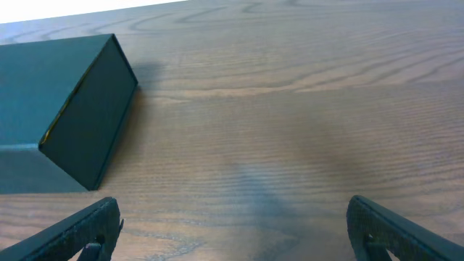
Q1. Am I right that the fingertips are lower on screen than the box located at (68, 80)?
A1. yes

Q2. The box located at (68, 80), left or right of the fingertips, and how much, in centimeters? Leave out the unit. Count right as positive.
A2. -16.3

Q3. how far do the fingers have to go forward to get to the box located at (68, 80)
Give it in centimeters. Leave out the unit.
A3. 16.0

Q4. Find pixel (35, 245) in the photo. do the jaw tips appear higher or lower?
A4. higher

